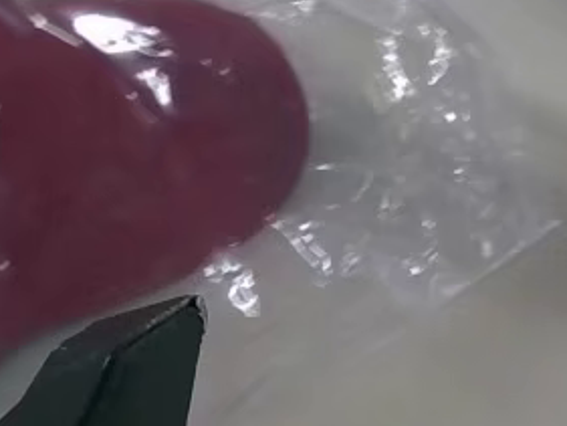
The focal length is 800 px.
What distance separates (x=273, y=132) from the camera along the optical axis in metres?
0.236

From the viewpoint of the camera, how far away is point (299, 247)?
239mm

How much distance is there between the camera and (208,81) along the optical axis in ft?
0.738

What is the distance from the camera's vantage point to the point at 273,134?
236 mm

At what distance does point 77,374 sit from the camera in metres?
0.076

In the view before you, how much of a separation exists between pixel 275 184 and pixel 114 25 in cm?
6.1

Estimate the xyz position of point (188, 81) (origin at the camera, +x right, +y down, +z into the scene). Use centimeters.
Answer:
(-2.4, -3.5, 22.2)

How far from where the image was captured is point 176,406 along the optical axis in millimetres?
94

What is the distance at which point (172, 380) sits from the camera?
0.093m

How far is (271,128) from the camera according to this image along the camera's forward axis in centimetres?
23.6

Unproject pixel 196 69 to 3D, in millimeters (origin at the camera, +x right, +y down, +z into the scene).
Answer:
(-23, -38, 224)

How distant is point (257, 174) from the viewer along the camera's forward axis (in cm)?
23.3

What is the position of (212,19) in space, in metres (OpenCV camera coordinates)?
(-0.019, -0.055, 0.238)
